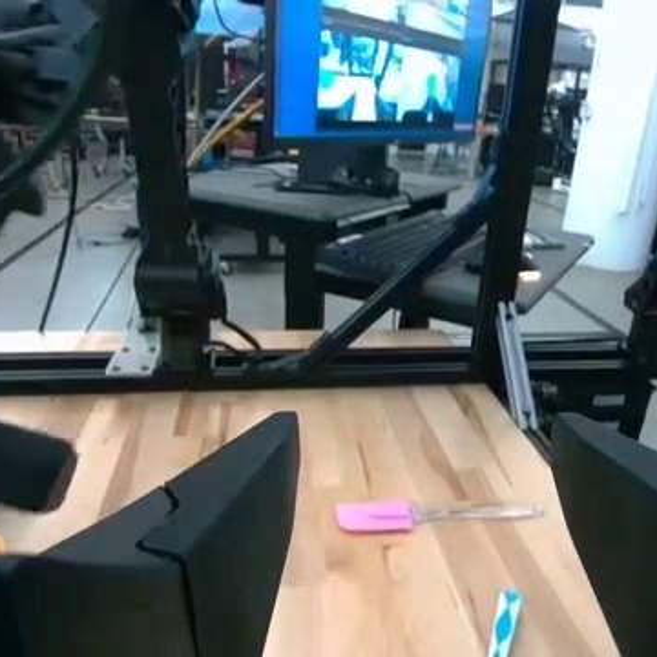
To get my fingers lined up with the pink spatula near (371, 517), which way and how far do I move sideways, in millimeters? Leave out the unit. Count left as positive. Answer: +13
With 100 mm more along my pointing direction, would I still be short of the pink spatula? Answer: Yes.
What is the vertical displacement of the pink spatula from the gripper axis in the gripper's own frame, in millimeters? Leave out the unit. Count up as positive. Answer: -250
